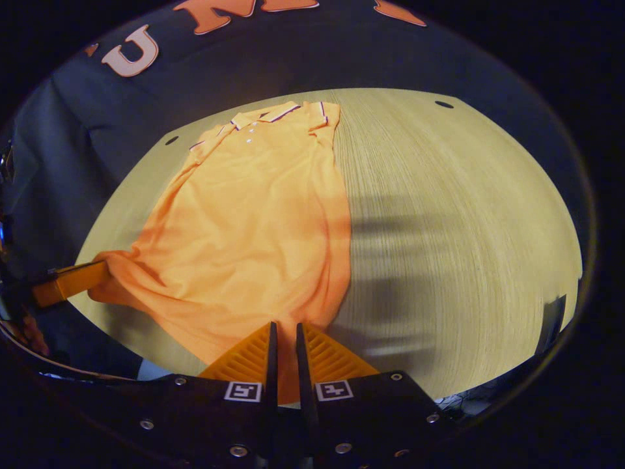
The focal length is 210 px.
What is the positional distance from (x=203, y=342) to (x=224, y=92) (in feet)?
2.430

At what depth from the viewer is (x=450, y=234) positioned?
17.1cm

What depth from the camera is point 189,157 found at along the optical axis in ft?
1.096

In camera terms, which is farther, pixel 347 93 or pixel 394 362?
pixel 347 93

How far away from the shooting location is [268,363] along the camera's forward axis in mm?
88

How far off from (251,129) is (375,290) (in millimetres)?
402

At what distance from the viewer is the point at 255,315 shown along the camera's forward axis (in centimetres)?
15.5

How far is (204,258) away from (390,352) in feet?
0.661

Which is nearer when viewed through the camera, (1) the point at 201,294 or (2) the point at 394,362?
(2) the point at 394,362

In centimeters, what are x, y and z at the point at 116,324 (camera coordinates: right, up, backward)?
(-26.0, -14.0, -16.1)

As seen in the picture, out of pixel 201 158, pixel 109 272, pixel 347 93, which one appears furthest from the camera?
pixel 347 93

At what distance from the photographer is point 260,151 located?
0.306 meters

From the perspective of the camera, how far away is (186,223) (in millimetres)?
233

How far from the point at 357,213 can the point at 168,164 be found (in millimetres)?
452

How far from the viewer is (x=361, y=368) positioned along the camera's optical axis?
83 millimetres

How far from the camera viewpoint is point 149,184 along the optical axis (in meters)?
0.356

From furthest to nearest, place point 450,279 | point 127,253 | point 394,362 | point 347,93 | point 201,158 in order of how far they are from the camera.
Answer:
point 347,93
point 201,158
point 127,253
point 450,279
point 394,362

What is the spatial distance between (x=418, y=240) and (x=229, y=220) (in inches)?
7.87

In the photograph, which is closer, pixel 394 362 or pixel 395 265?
pixel 394 362

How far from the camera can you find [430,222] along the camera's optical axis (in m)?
0.183

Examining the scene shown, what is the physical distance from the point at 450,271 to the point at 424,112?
0.392 metres

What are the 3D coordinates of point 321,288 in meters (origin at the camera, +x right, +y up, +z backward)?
(0.008, -0.048, -0.162)

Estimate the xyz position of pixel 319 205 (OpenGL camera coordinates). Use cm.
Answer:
(0.8, 3.4, -21.5)
